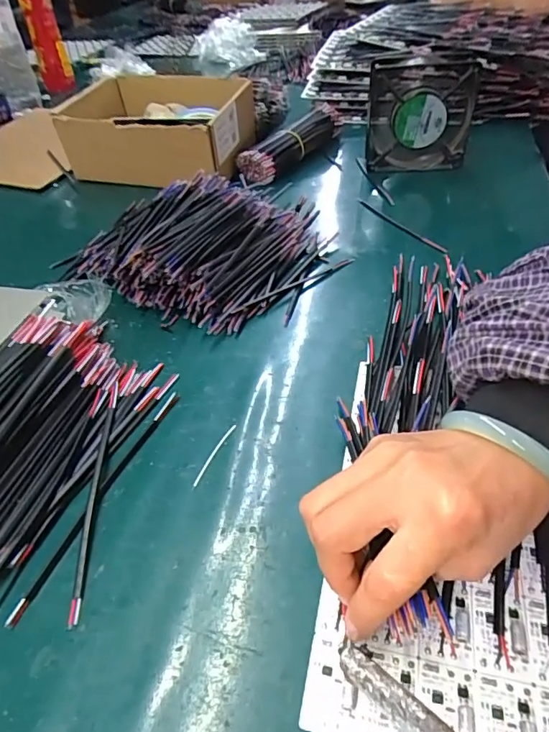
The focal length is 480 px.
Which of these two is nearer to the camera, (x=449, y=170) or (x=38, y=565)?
(x=38, y=565)

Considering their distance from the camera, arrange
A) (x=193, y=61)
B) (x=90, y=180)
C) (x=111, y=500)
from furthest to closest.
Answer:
(x=193, y=61), (x=90, y=180), (x=111, y=500)

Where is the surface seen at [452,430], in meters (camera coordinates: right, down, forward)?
(0.094, 0.034, 0.253)

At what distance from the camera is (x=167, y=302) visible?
1.445ft

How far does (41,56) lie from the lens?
1.033 metres

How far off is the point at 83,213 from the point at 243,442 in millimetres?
429

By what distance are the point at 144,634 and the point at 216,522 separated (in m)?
0.070

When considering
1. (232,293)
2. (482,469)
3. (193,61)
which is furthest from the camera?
(193,61)

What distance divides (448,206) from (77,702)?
2.037 ft

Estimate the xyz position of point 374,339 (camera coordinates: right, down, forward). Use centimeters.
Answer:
(8.4, -2.2, 39.9)

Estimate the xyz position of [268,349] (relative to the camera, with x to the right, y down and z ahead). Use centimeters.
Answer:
(-0.5, -1.4, 40.5)

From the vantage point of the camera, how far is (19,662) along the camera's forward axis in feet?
0.802

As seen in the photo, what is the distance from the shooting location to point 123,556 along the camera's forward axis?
0.282 meters

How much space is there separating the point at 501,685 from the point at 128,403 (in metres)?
0.286

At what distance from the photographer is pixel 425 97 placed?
0.556m

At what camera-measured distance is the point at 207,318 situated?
42.1 centimetres

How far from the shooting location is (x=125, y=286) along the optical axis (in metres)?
0.470

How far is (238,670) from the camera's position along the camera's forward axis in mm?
236

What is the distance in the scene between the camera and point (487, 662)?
0.228 metres

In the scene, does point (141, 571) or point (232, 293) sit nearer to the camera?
point (141, 571)

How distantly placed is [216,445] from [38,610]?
139 millimetres

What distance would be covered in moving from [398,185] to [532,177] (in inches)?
6.61

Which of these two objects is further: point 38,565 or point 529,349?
point 38,565
